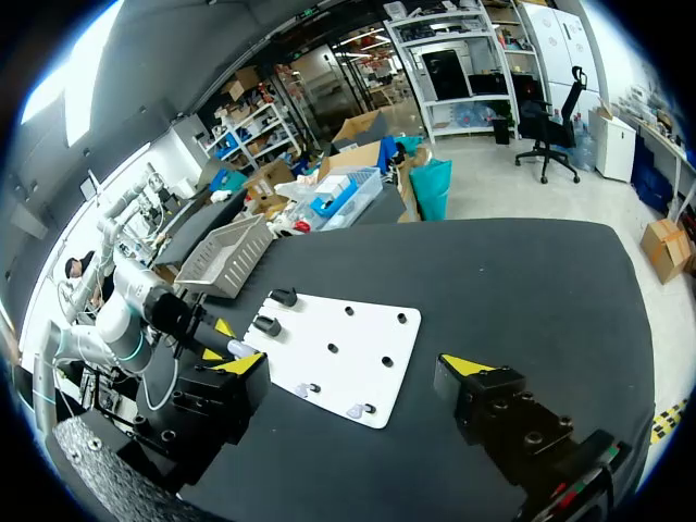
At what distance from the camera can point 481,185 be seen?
1.614m

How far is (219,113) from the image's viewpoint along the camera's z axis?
9.058 ft

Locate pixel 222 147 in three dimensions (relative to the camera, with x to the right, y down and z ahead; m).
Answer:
(-2.697, -2.603, 3.666)

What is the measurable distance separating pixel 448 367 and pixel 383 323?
0.709 ft

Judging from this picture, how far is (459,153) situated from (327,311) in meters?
2.540

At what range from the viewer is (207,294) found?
0.579 metres

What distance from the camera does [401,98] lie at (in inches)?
122.32

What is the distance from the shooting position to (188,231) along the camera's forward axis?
1.503 metres

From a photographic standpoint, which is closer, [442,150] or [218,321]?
[218,321]

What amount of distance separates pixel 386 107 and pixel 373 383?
168.47 inches

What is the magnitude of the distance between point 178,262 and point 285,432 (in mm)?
1325

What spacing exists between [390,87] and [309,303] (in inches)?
170.58

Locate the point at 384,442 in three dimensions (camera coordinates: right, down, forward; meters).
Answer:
(0.035, 0.187, 0.202)

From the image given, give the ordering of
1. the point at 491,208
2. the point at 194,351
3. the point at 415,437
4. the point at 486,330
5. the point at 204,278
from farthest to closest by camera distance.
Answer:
1. the point at 491,208
2. the point at 204,278
3. the point at 194,351
4. the point at 486,330
5. the point at 415,437

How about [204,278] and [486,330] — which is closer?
[486,330]

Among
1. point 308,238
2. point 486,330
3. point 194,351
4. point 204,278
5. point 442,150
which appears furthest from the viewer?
point 442,150

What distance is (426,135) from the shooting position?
9.152ft

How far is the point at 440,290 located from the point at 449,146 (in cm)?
277.7

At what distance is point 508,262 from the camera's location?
28.0 centimetres

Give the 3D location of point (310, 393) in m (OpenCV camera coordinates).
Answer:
(-0.056, 0.159, 0.270)

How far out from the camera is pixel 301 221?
31.14 inches

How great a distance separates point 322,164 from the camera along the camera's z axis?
1085mm

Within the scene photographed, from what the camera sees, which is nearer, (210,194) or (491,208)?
(491,208)
